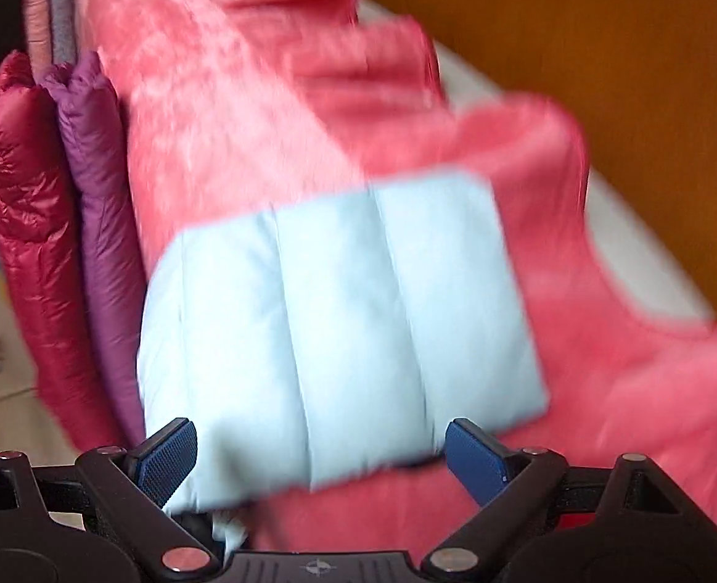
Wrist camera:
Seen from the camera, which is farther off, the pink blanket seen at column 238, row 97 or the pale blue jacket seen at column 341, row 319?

It's the pink blanket.

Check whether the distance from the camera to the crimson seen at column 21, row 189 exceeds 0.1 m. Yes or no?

Yes.

